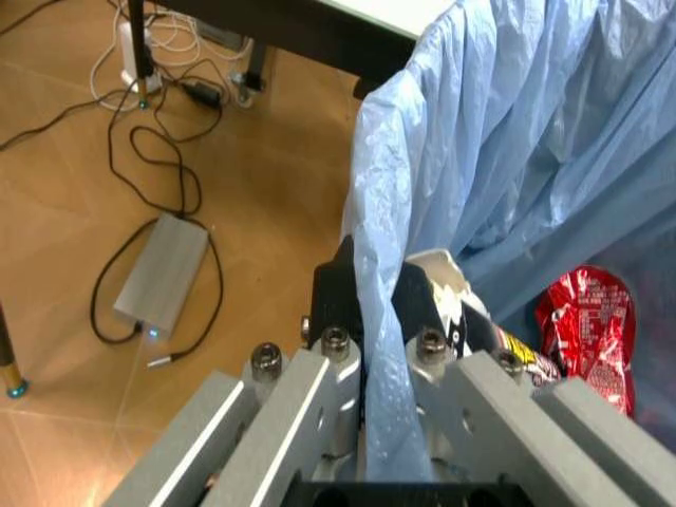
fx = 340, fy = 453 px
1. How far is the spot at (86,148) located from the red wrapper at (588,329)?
1224 millimetres
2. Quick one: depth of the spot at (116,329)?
805 millimetres
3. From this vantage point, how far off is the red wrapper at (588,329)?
190 millimetres
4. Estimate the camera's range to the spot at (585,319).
191 millimetres
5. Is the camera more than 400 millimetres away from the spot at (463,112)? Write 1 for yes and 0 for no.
0
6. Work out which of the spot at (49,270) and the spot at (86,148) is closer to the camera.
the spot at (49,270)
